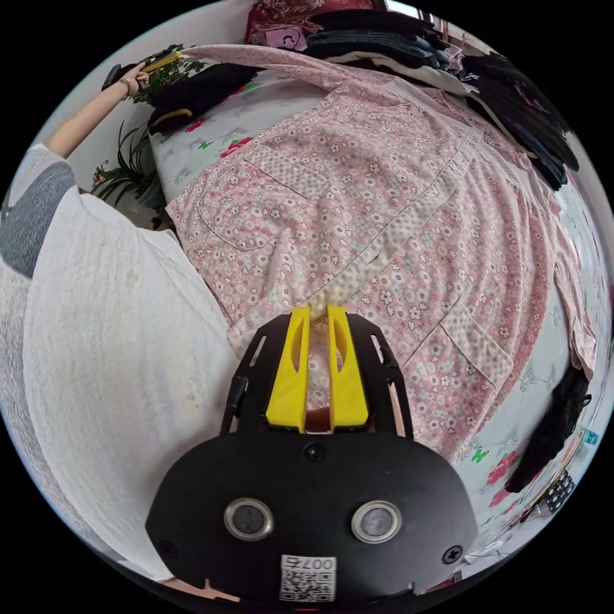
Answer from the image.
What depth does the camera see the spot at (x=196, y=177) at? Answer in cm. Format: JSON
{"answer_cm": 23.2}
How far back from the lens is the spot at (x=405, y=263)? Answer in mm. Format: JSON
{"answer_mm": 167}
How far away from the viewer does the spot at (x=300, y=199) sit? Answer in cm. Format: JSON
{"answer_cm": 19.7}
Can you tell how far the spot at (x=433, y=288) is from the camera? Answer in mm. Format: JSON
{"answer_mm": 162}
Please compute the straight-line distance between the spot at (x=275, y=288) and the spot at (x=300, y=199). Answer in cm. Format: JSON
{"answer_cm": 11.8}
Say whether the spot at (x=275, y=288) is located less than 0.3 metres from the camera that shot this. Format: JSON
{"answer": true}
